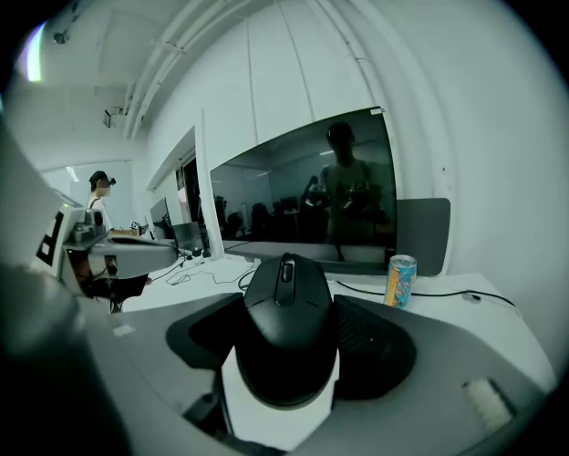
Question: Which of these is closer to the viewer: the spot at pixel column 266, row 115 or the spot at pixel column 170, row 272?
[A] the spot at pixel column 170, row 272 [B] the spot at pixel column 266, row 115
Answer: B

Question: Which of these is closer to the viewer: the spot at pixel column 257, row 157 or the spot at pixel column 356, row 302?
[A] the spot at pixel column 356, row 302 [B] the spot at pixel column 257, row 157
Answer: A

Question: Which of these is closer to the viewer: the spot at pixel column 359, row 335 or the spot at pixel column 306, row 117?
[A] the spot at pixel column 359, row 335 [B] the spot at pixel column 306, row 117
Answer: A

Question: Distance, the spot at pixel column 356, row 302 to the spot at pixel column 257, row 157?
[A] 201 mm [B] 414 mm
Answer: B

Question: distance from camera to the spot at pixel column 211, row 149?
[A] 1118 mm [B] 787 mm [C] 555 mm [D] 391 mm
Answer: B

